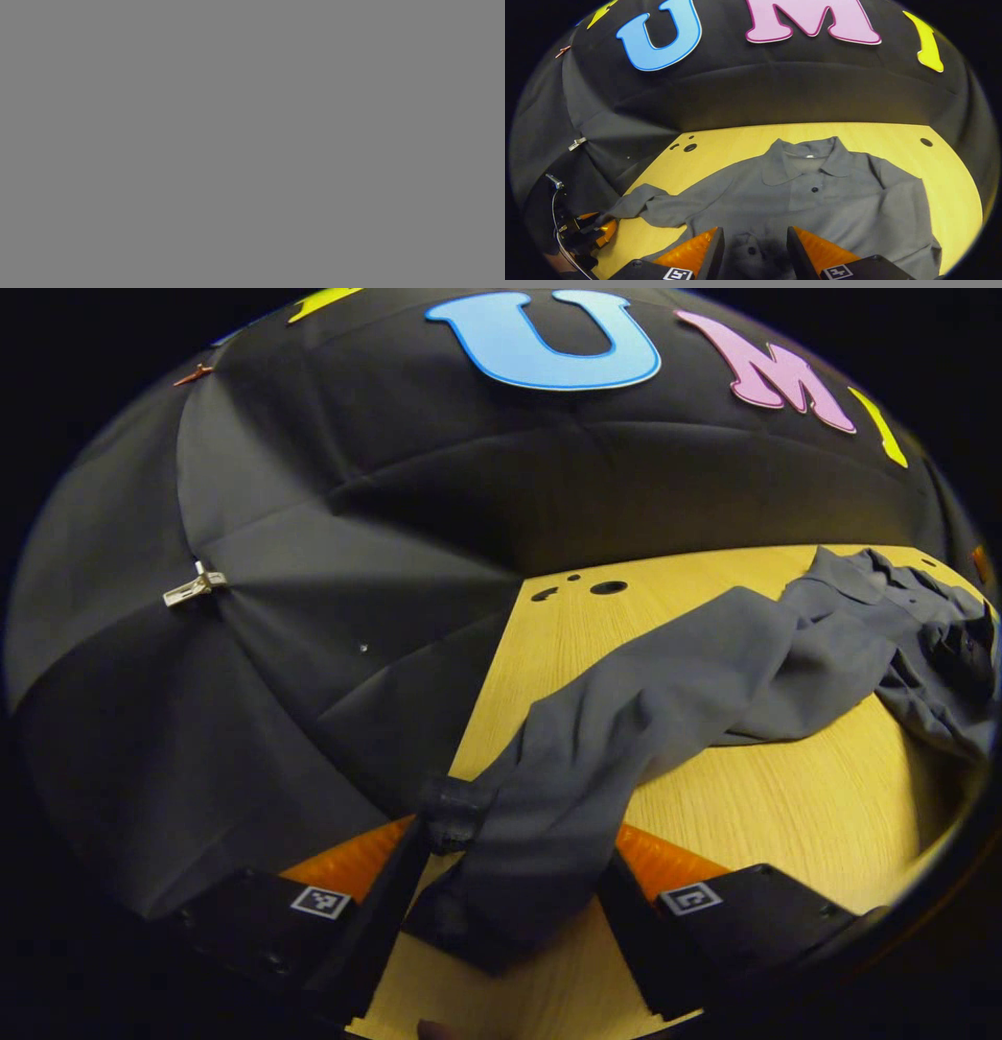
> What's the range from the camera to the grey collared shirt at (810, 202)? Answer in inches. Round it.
~11 inches
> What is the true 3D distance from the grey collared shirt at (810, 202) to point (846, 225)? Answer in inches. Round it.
~3 inches
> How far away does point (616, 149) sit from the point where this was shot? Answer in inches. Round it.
~19 inches
